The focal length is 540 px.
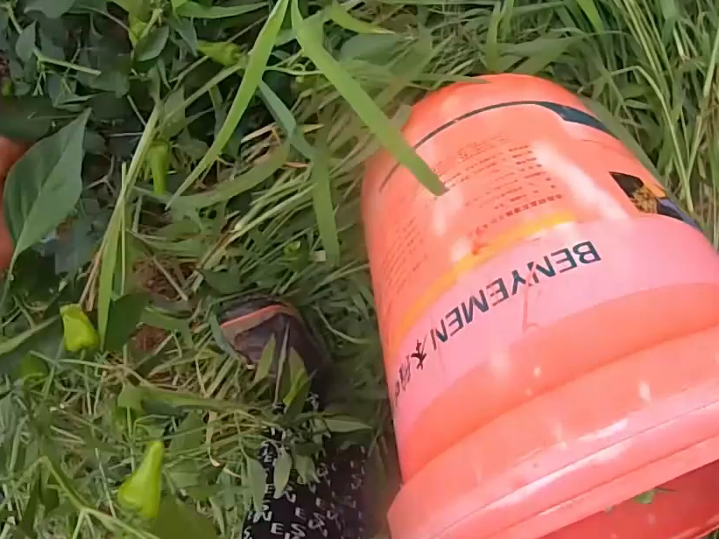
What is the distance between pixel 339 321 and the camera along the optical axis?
68.0 cm

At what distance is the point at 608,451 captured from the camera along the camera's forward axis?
7.74 inches

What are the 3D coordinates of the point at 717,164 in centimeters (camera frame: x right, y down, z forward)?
(32.4, -10.1, 40.6)

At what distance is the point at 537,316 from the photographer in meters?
0.261

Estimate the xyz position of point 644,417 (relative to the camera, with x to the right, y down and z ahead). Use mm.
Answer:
(118, 61, 194)

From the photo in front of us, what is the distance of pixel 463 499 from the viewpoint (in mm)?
229

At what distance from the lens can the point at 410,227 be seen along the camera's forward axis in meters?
0.379

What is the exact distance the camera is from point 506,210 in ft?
1.046

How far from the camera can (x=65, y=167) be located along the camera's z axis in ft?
0.859

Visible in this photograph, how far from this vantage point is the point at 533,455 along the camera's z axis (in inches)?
8.29

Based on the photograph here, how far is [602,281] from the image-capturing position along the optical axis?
256mm
